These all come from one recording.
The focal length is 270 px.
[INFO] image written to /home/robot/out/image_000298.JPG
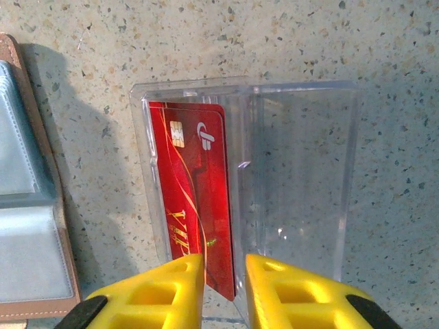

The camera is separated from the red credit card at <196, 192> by 11.5 cm.
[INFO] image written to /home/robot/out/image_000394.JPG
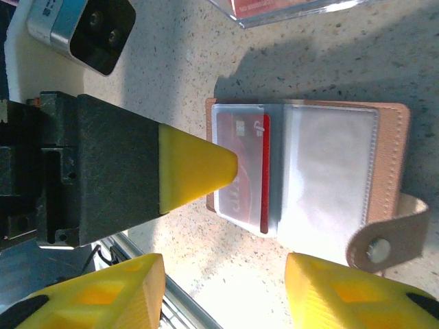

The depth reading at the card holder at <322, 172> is 15.4 cm.
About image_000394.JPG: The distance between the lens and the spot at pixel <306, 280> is 7.1 cm.
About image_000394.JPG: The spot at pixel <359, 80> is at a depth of 14.0 cm.
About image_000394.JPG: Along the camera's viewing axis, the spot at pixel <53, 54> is 13.5 cm out.
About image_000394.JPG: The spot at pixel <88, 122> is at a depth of 10.2 cm.
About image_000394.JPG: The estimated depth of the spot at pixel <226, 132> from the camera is 20.9 cm.
